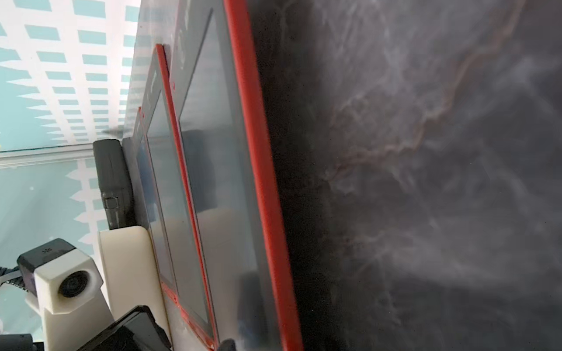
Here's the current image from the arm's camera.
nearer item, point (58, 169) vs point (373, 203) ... point (373, 203)
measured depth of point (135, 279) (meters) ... 0.476
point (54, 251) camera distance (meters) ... 0.216
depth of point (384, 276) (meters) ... 0.068
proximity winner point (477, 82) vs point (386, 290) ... point (477, 82)
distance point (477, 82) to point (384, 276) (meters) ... 0.042
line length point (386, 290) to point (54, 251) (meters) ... 0.246
